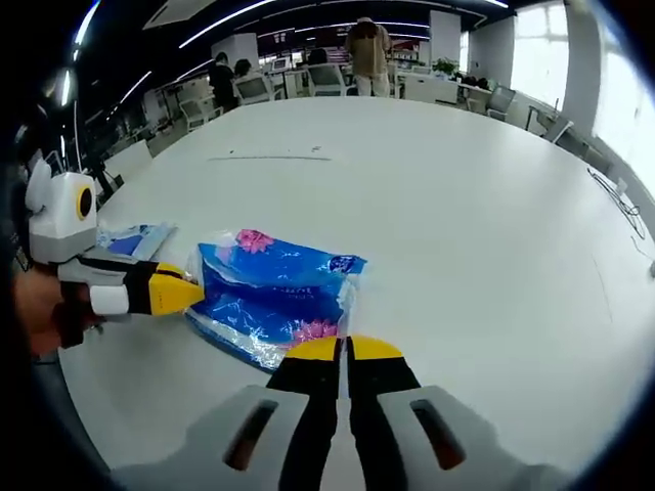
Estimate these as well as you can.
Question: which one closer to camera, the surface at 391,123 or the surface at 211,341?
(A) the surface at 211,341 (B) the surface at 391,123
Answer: (A) the surface at 211,341

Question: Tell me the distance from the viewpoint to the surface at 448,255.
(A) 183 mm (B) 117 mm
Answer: (A) 183 mm

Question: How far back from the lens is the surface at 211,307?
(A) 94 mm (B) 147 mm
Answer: (B) 147 mm

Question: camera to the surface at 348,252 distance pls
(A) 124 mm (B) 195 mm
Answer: (B) 195 mm

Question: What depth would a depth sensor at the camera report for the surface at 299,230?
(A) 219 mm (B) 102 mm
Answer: (A) 219 mm

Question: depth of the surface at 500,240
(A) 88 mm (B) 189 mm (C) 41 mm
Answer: (B) 189 mm

